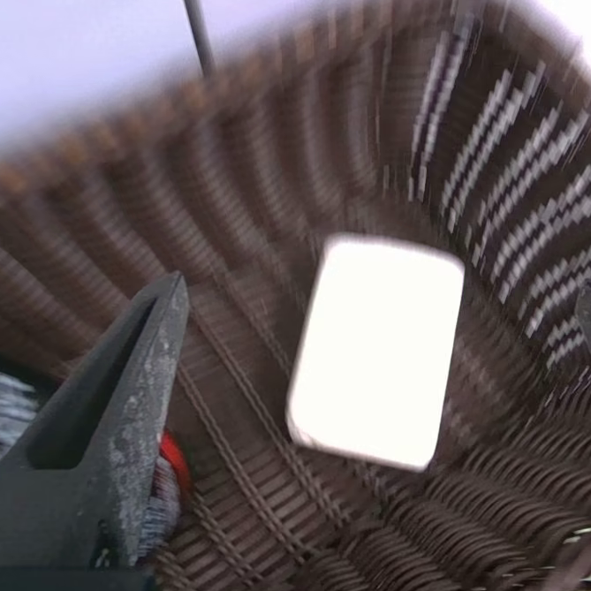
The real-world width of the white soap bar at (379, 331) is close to 59 mm.
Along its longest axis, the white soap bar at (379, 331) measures 92 mm.
